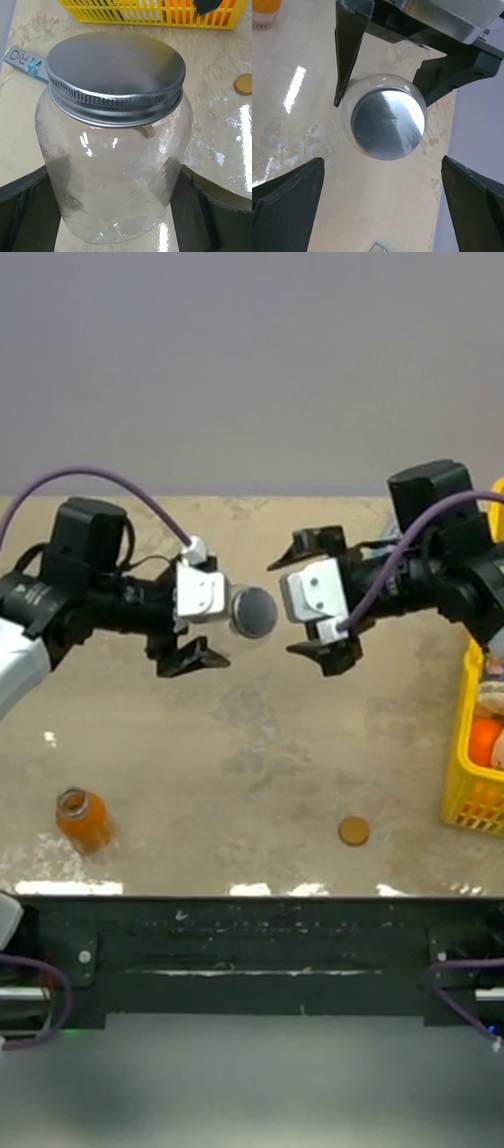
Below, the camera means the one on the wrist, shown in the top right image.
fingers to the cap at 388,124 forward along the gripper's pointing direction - 2.3 cm
